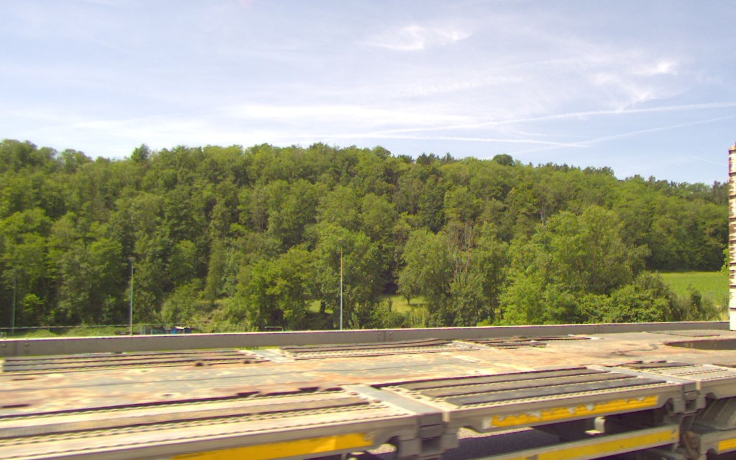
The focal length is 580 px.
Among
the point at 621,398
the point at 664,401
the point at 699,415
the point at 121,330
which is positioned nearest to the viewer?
the point at 121,330

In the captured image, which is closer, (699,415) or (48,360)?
(48,360)

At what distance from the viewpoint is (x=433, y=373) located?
3.46m

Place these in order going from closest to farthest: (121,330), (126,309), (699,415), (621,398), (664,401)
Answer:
(121,330), (126,309), (621,398), (664,401), (699,415)

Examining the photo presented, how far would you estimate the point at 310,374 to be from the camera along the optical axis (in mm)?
3337

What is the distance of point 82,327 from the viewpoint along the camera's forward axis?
206 cm

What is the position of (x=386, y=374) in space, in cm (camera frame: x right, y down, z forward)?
(11, 83, 340)

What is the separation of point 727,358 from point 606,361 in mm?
967

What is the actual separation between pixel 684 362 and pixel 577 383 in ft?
4.54

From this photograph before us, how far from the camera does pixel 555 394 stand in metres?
2.78

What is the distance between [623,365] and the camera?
381 cm

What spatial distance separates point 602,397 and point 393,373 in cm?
120

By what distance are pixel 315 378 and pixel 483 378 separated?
98 cm

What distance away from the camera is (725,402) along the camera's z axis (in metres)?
4.14

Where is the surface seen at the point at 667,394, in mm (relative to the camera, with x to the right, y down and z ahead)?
(1692, 886, 3142)

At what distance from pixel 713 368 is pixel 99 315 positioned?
3471 millimetres

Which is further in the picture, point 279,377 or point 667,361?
point 667,361

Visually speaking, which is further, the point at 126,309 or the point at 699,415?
the point at 699,415

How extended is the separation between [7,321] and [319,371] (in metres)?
1.85

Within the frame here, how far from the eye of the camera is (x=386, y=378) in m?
3.27

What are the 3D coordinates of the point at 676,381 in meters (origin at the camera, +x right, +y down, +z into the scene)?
(1.81, 0.84, 3.26)

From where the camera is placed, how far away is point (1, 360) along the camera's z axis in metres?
1.94

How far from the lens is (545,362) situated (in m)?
3.96
